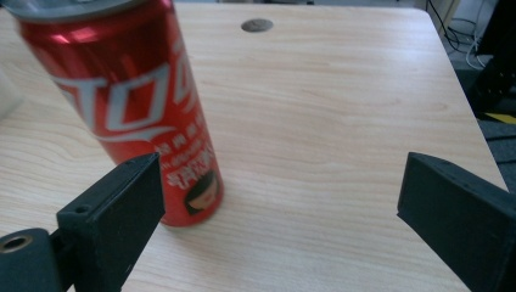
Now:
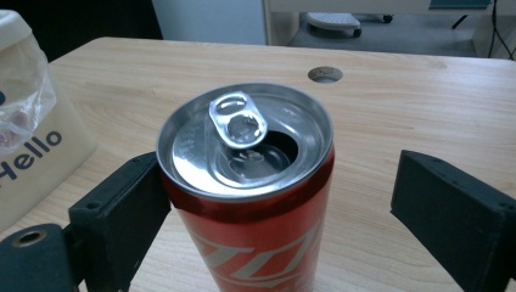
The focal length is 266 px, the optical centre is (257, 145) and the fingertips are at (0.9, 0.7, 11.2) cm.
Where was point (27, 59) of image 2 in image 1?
out of view
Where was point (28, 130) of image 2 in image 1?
out of view
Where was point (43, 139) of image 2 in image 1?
out of view
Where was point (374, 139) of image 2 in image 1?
[294, 74]
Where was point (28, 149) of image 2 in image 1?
out of view
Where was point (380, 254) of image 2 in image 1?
[287, 159]
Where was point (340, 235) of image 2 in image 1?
[254, 148]
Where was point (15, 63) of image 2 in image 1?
out of view
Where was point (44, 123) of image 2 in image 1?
out of view
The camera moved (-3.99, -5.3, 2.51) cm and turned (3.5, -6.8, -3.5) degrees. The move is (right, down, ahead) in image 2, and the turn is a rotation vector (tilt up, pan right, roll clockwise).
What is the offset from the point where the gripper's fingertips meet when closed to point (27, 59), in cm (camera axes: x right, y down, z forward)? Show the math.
Match in image 1: out of view, so can't triangulate
Estimated depth ≈ 23.0 cm
Right of the camera ≈ -20.1 cm
Down from the camera ≈ -7.6 cm
From the fingertips = (right, down, depth) - fingertips = (-20.1, -7.6, 23.0) - (0.9, 0.7, 11.2) = (-21.0, -8.3, 11.8) cm
If I closed now, would that point be between the fingertips? no
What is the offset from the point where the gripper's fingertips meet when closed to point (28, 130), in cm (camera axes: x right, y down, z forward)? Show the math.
Match in image 1: out of view, so can't triangulate
Estimated depth ≈ 21.7 cm
Right of the camera ≈ -18.9 cm
Down from the camera ≈ -1.2 cm
From the fingertips = (right, down, depth) - fingertips = (-18.9, -1.2, 21.7) - (0.9, 0.7, 11.2) = (-19.8, -1.9, 10.5) cm
If I closed now, would that point be between the fingertips? no
